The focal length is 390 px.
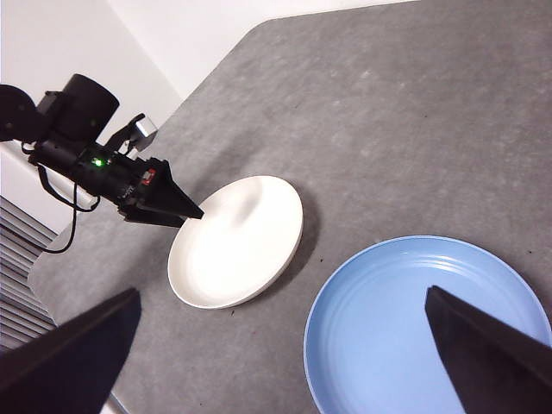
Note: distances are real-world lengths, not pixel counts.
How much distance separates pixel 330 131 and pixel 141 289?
1.170ft

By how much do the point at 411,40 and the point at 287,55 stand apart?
25.4 centimetres

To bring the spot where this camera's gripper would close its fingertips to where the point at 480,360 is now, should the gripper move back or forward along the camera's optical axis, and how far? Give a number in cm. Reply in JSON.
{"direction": "back", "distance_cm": 3.0}

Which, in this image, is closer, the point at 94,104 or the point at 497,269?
the point at 497,269

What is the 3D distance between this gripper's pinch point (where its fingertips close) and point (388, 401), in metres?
0.255

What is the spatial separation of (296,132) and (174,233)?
0.247m

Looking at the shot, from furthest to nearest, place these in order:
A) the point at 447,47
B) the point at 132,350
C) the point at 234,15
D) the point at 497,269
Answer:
the point at 234,15
the point at 447,47
the point at 132,350
the point at 497,269

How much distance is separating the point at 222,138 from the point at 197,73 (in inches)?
24.30

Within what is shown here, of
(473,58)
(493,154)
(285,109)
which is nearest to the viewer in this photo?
(493,154)

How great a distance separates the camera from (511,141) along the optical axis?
0.428 metres

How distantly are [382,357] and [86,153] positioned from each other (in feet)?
1.174

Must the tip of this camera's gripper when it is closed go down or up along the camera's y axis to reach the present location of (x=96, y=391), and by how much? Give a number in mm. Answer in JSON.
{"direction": "down", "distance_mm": 18}

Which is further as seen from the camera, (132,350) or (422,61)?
(422,61)

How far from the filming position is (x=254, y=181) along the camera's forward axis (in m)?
0.549

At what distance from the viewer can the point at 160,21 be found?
3.613ft

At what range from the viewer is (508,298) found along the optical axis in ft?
1.065

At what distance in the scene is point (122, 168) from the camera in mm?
435

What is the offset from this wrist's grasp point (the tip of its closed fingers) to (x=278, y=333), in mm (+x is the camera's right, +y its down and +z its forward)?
(-6, 106, 289)

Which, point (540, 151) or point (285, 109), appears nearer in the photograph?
point (540, 151)

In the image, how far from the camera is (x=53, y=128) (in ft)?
1.306

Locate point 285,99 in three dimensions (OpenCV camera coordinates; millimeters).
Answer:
(4, -188, 688)

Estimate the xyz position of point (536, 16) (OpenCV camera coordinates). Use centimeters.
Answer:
(34.6, -25.8, 52.8)

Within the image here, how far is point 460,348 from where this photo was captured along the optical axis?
101 mm

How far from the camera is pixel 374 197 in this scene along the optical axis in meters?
0.465

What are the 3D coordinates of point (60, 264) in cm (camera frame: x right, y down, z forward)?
(-38.9, 10.3, 68.5)

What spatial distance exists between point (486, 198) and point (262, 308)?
265mm

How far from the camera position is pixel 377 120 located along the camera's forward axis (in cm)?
54.6
